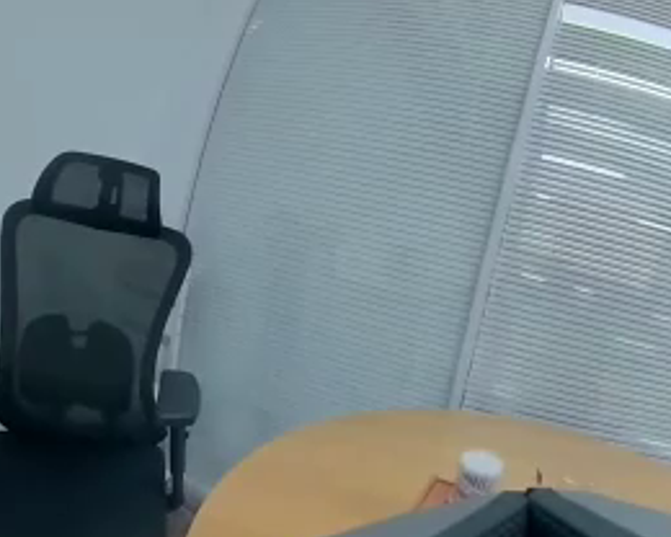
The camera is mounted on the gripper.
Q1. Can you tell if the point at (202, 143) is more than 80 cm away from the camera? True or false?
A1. True

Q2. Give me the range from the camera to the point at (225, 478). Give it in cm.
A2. 55.1 cm, roughly.

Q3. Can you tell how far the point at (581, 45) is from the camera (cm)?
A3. Close to 88.7 cm.

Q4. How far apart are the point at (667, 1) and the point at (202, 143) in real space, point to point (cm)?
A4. approx 163.3 cm

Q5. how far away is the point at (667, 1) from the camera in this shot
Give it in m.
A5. 0.755 m or so.

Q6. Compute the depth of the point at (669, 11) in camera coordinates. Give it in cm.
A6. I'd say 75.3 cm.

